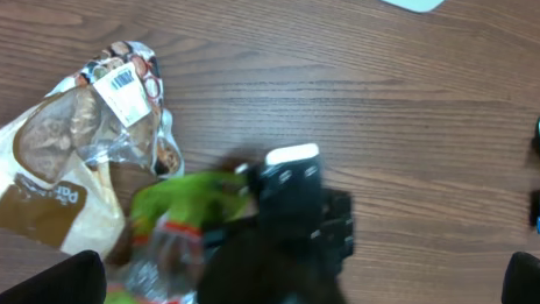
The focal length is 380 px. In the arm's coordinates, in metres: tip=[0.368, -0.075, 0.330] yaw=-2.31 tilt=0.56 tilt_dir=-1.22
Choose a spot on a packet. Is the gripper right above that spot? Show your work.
Packet: at (26, 181)
Where the gripper would land: (213, 182)
Gap right in the picture ≈ -0.159 m
Gap up in the picture ≈ 0.005 m
Picture right, in the arm's axes = (cos(yaw), sin(yaw)) = (cos(-2.31), sin(-2.31)) = (-0.674, -0.739)
Picture up, in the arm's axes = (-sin(yaw), cos(yaw)) = (0.739, -0.674)
Move = gap right × picture right + gap up × picture up = -0.159 × (-0.674, -0.739) + 0.005 × (0.739, -0.674) = (0.111, 0.114) m
New position = tip + move = (0.368, -0.075) + (0.111, 0.114) = (0.479, 0.039) m
Length of the move = √(0.111² + 0.114²) = 0.159 m
Lined up (within 0.02 m)? 0.159 ≥ 0.02, so no
